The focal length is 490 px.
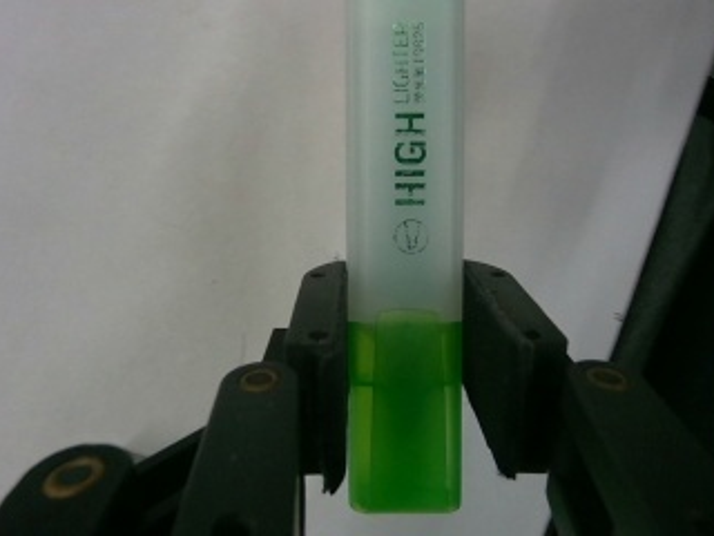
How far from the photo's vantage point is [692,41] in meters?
0.20

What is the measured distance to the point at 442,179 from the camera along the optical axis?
3.20 inches

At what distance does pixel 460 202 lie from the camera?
0.275 ft

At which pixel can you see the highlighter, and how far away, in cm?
[404,278], 8.1 cm

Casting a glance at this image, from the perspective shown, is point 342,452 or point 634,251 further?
point 634,251

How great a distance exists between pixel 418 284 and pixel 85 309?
0.418 feet

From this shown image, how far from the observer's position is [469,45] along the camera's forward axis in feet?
0.62

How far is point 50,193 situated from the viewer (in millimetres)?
162

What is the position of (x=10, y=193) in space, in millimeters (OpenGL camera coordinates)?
(-115, 25, -161)

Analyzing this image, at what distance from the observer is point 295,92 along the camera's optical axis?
17.7 centimetres

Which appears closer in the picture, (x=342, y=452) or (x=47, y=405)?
(x=342, y=452)

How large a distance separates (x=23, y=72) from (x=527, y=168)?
7.19 inches

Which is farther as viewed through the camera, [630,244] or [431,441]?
[630,244]

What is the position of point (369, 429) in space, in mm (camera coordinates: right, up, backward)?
(2, -27, -82)

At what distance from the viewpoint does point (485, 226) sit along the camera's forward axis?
18.1 cm

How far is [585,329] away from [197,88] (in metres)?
0.17

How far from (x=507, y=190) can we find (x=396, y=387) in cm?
12.5

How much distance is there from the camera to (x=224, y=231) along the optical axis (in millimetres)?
169
